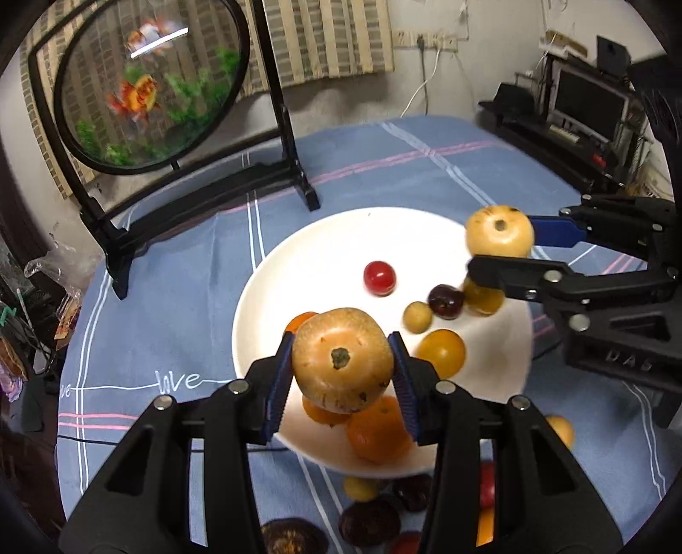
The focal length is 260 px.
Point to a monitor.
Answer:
[588,106]

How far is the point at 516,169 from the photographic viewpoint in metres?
0.357

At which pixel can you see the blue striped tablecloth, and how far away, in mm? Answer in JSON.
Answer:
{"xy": [179, 272], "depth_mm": 308}

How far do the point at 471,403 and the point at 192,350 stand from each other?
0.838 feet

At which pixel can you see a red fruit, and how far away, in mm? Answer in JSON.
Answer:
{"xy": [379, 277], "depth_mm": 227}

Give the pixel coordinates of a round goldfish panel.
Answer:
[147, 85]

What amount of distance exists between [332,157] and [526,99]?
3.370 feet

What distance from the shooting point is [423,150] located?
41.0 centimetres

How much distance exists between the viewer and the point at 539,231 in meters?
0.116

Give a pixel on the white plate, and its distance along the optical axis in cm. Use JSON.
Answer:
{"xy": [298, 272], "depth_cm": 26.3}

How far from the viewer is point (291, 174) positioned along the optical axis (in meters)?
0.385

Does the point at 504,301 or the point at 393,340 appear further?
the point at 504,301

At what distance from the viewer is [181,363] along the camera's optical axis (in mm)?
216

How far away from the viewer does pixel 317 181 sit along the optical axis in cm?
40.3

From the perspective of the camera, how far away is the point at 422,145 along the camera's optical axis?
1.388ft

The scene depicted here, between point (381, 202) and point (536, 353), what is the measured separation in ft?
0.866

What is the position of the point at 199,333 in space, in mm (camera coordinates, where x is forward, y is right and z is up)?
(243, -149, -66)

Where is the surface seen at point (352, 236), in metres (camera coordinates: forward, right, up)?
(0.283, 0.012, 0.036)

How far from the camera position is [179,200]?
1.117ft

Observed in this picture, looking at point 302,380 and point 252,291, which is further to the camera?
point 252,291

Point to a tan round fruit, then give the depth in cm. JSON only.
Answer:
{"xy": [342, 360], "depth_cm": 9.6}

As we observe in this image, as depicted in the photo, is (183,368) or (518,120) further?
(518,120)

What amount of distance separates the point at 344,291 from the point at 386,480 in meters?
0.173
